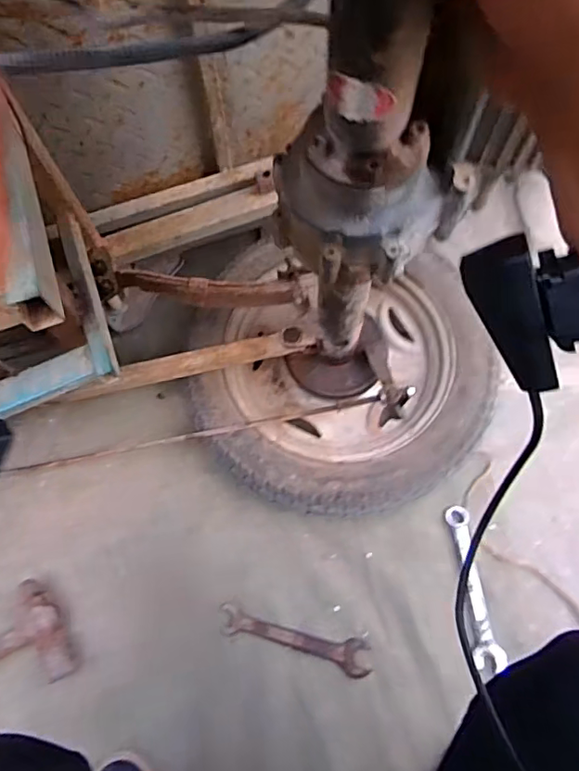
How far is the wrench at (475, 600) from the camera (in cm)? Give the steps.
Opposite edges: (451, 507), (494, 675)
Actual size across the line of sight: about 22.7 cm
Apparent size = sqrt((494 - 451)^2 + (675 - 507)^2) = 173 px
Focal length: about 530 px
Distance from the camera = focal length * actual size / apparent size = 530 * 22.7 / 173 = 69.5 cm
